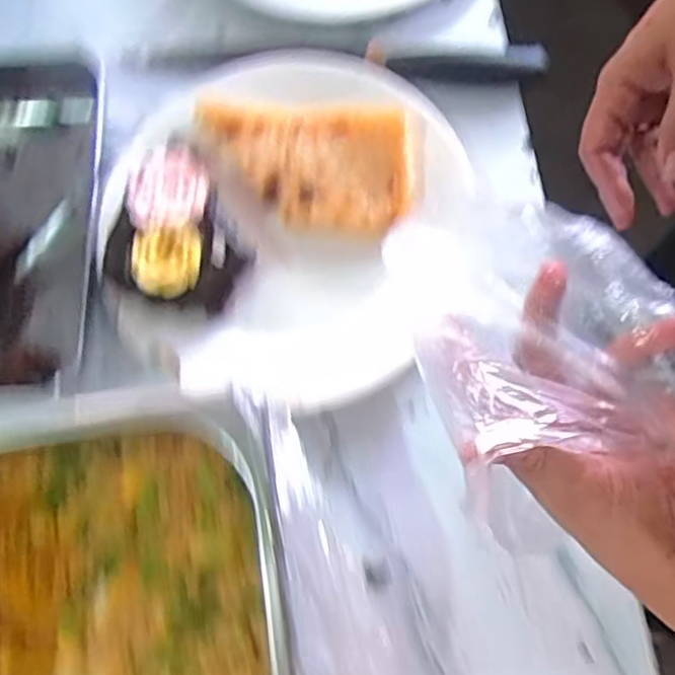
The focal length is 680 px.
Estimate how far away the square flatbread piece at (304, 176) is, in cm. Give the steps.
Endpoints: (199, 149), (414, 159)
True size ≈ 14.5 cm
Size in the image = √((414 − 199)² + (159 − 149)²) = 215 px
Distance from the camera = focal length × true size ÷ size in the image = 680 × 14.5 ÷ 215 = 45.9 cm
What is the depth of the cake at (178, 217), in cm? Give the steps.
Endpoints: (193, 150), (143, 298)
True size ≈ 9.9 cm
Size in the image = √((193 − 143)² + (298 − 150)²) = 156 px
Distance from the camera = focal length × true size ÷ size in the image = 680 × 9.9 ÷ 156 = 43.2 cm
